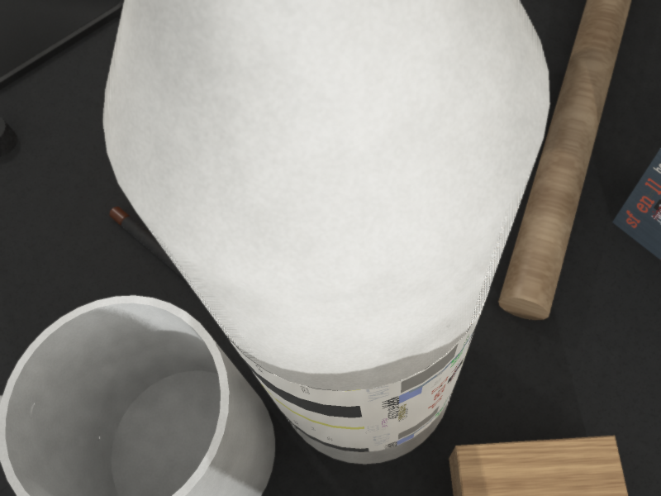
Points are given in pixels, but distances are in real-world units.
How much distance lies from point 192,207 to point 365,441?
178mm

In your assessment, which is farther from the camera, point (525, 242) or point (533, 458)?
point (525, 242)

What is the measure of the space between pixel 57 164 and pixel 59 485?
0.215 meters

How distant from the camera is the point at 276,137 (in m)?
0.100

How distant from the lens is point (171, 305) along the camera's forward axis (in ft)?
0.841

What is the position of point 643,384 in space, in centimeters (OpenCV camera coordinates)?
(15.2, 6.6, 33.3)

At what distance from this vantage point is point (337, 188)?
4.14 inches

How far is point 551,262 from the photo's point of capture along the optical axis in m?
0.338

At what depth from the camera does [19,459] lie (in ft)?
0.804

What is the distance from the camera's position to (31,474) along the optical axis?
248mm

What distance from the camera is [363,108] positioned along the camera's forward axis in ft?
0.321

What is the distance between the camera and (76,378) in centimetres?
28.8

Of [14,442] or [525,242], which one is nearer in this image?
[14,442]

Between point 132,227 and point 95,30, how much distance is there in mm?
158

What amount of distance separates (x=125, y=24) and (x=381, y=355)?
9.0 cm

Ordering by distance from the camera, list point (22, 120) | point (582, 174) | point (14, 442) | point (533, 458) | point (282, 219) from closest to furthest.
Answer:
point (282, 219) < point (14, 442) < point (533, 458) < point (582, 174) < point (22, 120)

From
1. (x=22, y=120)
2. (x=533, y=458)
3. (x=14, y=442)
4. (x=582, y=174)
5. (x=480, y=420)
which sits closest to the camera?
(x=14, y=442)

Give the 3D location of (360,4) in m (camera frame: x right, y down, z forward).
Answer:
(0.004, -0.032, 0.089)

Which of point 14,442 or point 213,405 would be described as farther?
point 213,405

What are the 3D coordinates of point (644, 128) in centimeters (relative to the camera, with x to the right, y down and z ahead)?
(18.0, -6.8, 39.2)

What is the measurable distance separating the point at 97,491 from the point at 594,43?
1.141 ft

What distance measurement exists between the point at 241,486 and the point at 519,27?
0.226m

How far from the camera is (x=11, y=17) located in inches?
17.99
